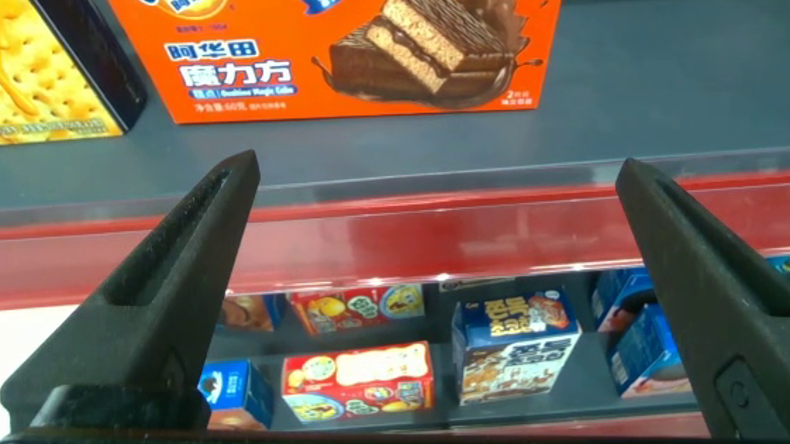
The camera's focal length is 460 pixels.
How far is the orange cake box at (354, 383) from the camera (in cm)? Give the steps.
True span ≈ 13.8 cm
Edges: (283, 392), (433, 374)
Span in the image = √((433 - 283)² + (392 - 374)²) = 151 px
Depth = focal length · true span / span in the image = 460 · 13.8 / 151 = 42.0 cm
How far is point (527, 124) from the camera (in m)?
0.199
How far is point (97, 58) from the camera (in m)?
0.194
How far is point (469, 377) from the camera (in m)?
0.421
